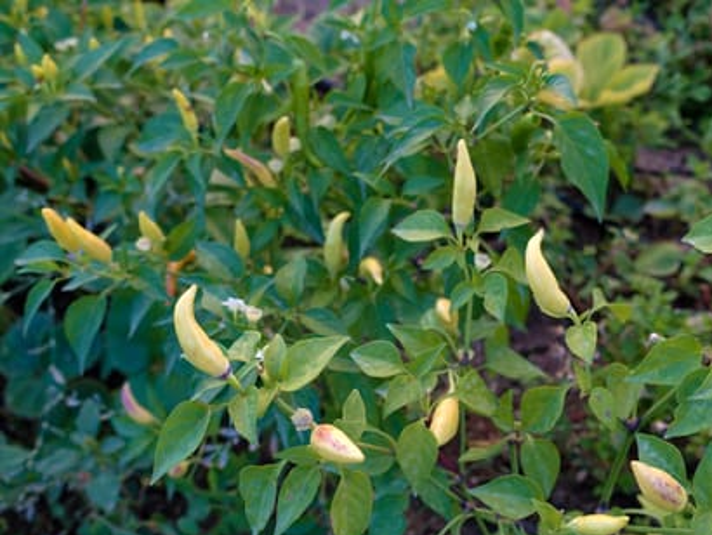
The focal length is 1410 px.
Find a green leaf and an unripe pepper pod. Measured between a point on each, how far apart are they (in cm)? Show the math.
Green leaf: at (584, 157), depth: about 65.5 cm
Unripe pepper pod: at (464, 188), depth: about 62.8 cm
Offset in the image plane: about 5.8 cm
Depth offset = 65.5 - 62.8 = 2.7 cm
Straight-line distance = sqrt(offset in the image plane^2 + depth offset^2) = sqrt(5.8^2 + 2.7^2) = 6.4 cm
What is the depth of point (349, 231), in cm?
72.1
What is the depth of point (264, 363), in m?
0.575
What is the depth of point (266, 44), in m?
0.738
